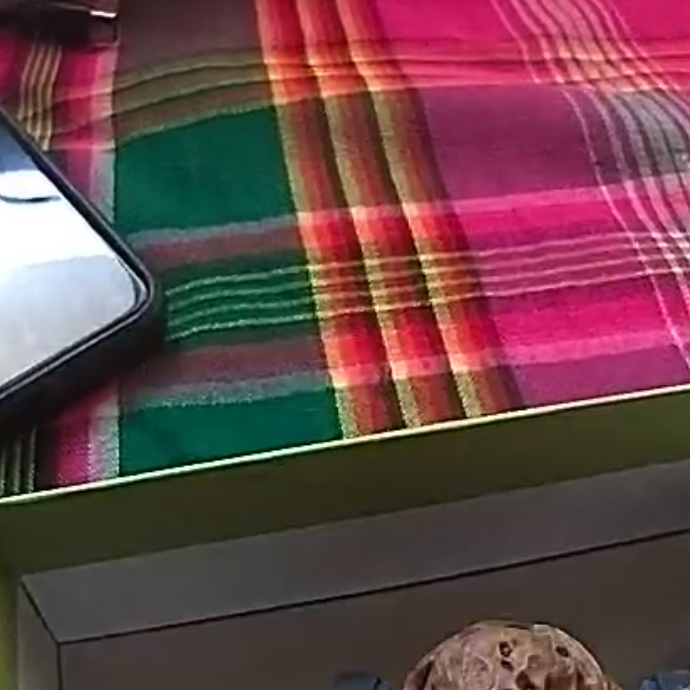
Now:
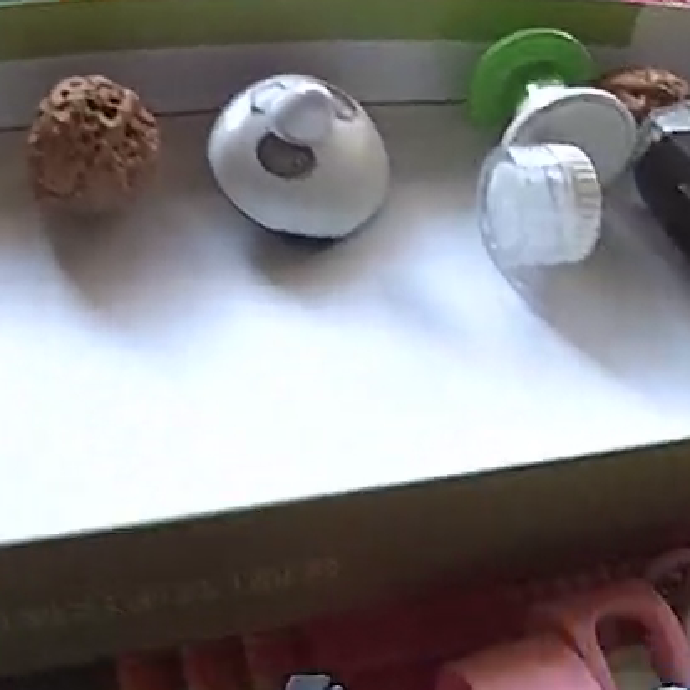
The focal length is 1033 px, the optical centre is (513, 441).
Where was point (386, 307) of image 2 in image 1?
out of view
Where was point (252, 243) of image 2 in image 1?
out of view
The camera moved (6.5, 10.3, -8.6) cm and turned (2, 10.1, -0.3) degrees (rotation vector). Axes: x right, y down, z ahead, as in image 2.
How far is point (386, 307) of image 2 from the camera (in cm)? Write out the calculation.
Same point in image 1: out of view, so can't triangulate
Depth by eye: about 21.2 cm
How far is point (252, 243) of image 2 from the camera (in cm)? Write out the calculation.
Same point in image 1: out of view, so can't triangulate
Depth by eye: about 21.5 cm
